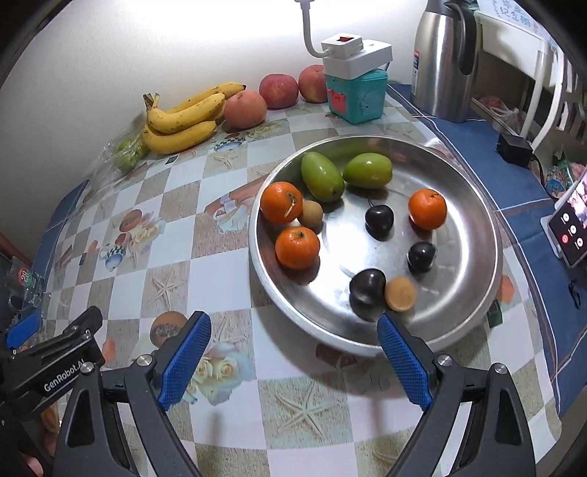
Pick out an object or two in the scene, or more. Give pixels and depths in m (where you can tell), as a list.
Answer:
- small tan fruit (400, 293): 0.154 m
- white power strip (356, 55)
- metal tray (473, 191): 0.171 m
- teal box (357, 97): 0.255 m
- small brown fruit (311, 217): 0.202 m
- steel flask (445, 59)

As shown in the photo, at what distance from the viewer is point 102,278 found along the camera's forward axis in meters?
0.238

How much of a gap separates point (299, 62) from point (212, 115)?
0.713ft

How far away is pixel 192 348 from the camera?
0.086 meters

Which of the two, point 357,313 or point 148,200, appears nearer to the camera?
point 357,313

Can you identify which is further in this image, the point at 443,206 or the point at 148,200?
the point at 148,200

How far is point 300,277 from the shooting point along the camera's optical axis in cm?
19.0

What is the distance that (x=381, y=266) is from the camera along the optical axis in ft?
0.613

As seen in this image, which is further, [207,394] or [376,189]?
[376,189]

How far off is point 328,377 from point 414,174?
0.756ft

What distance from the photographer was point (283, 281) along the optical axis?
0.568 ft

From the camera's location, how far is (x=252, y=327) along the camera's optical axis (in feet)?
0.588

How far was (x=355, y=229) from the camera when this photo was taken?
209 millimetres

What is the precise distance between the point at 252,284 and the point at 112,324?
7.58 inches

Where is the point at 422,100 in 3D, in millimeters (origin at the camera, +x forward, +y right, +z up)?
(299, 244, 285)

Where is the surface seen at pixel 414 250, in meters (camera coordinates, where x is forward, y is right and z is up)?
(0.170, 0.103, 0.002)

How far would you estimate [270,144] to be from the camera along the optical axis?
0.978 ft
